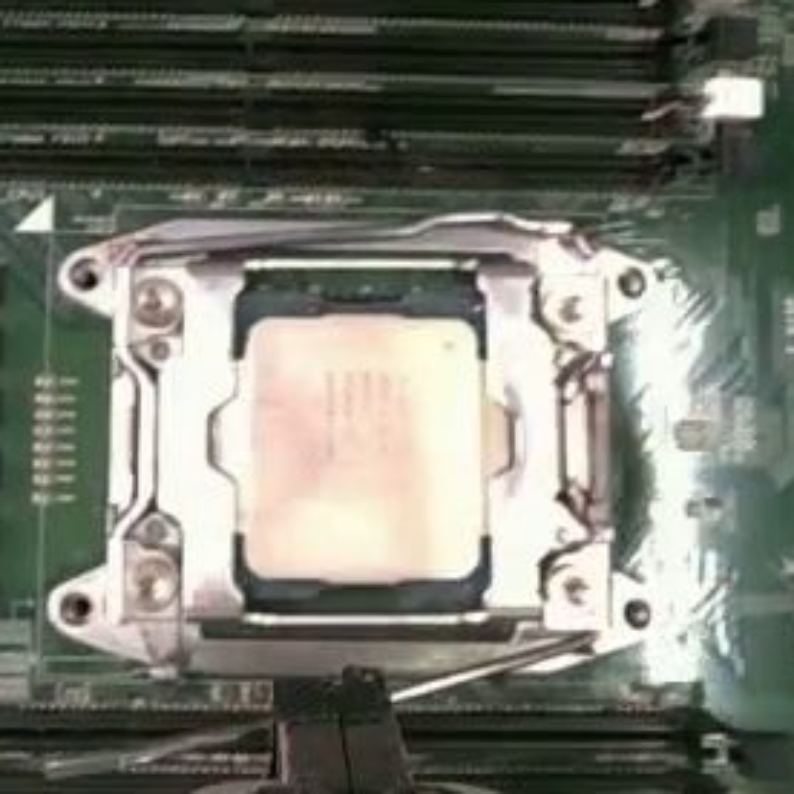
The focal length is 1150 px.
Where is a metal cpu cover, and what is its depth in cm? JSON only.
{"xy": [361, 461], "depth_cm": 18.6}
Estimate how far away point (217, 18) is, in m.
0.20
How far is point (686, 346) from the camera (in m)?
0.20
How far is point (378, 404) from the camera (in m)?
0.19
